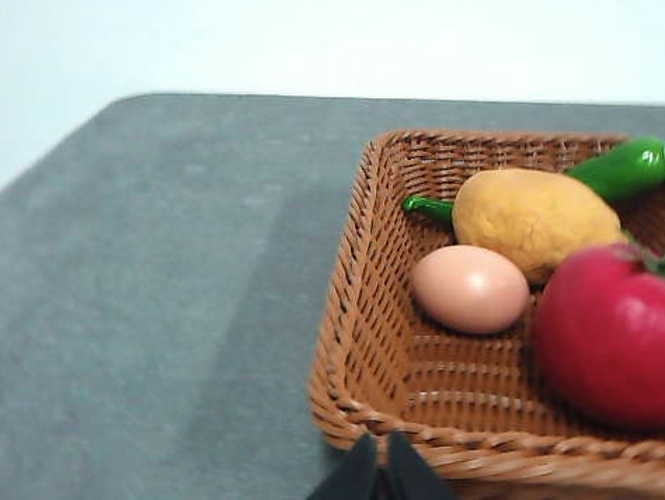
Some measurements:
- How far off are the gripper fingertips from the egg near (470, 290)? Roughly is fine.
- Around 0.19 metres.
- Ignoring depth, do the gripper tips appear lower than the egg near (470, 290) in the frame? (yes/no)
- Yes.
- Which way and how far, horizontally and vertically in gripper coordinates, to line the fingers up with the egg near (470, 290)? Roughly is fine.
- Right: 0.04 metres; down: 0.03 metres.
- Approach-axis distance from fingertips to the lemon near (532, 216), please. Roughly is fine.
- Around 0.22 metres.
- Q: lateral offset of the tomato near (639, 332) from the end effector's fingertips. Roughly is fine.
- Right: 0.09 metres.
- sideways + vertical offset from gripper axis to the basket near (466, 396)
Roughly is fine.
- Right: 0.04 metres; down: 0.07 metres.
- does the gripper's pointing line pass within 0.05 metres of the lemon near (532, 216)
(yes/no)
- No.
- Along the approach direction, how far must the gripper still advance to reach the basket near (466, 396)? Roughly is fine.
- Around 0.15 metres.
